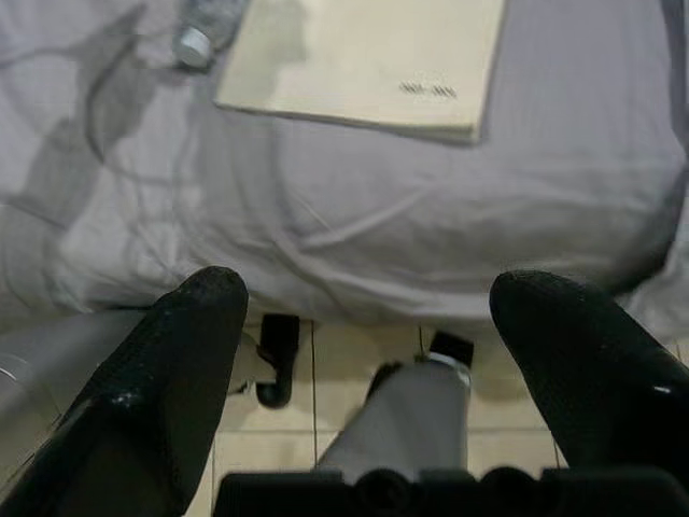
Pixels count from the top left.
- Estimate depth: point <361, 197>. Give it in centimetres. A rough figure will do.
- approximately 28 cm
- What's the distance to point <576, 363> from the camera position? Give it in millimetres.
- approximately 74 mm
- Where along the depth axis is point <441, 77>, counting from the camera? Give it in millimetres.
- approximately 274 mm
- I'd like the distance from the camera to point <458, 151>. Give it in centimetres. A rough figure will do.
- approximately 27 cm
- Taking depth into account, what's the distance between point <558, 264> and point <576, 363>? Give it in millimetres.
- approximately 251 mm
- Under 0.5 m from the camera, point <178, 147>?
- yes
